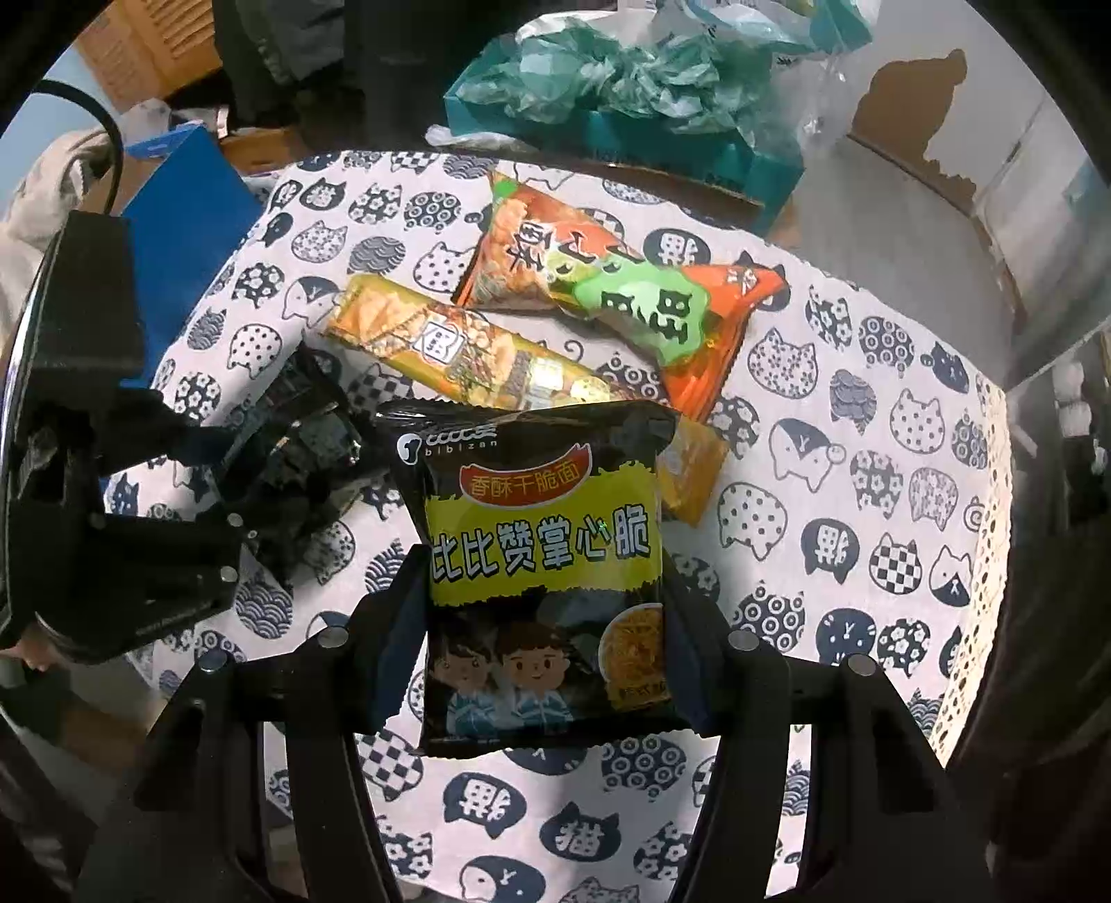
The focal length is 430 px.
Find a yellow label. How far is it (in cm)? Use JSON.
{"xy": [596, 537], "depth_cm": 9.9}
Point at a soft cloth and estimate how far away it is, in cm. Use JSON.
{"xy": [850, 421], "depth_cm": 19.8}
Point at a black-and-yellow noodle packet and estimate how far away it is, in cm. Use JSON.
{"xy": [534, 509], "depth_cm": 10.2}
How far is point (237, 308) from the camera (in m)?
0.228
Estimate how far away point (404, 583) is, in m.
0.095
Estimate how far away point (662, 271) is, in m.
0.158
